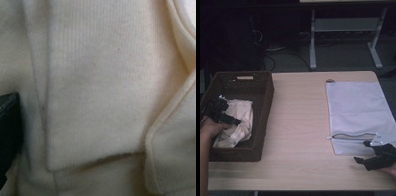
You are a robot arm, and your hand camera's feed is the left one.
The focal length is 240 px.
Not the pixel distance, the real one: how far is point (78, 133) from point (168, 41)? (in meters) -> 0.046 meters
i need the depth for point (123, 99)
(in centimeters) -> 8.3 centimeters
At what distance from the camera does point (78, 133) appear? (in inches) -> 3.3 inches
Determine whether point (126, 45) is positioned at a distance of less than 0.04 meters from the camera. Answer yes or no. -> no
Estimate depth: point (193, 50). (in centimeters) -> 8.3 centimeters
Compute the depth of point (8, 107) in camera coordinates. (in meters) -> 0.081 meters
